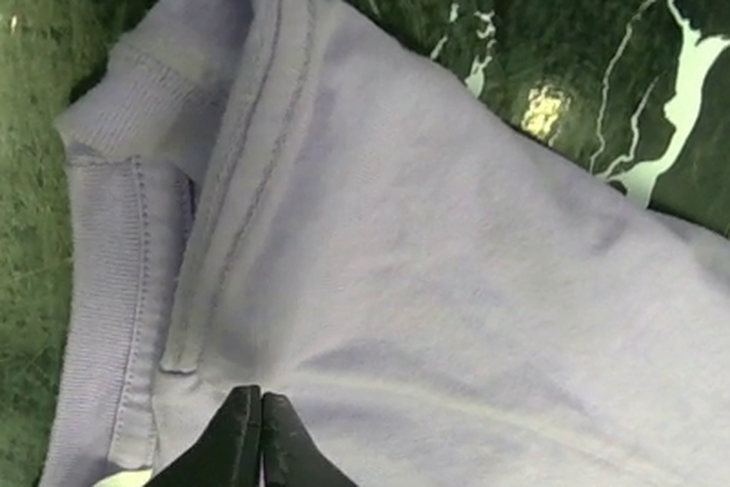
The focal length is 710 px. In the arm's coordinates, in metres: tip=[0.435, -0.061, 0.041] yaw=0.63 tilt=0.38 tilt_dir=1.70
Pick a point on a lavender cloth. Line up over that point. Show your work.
Lavender cloth: pixel (520, 351)
Going straight down, the gripper lands at: (248, 355)
Offset right in the picture ≈ 0.071 m
Offset up in the picture ≈ -0.008 m
Picture right, in the arm's axes = (cos(yaw), sin(yaw)) = (cos(0.63), sin(0.63)) = (0.808, 0.589)
Picture up, in the arm's axes = (-sin(yaw), cos(yaw)) = (-0.589, 0.808)
Move = offset right * picture right + offset up * picture up = 0.071 * (0.808, 0.589) + (-0.008) * (-0.589, 0.808) = (0.062, 0.035) m
Target = tip + move = (0.435, -0.061) + (0.062, 0.035) = (0.497, -0.026) m
Length of the move = sqrt(0.062^2 + 0.035^2) = 0.071 m
Lined up already (within 0.02 m)? 0.071 >= 0.02, so no
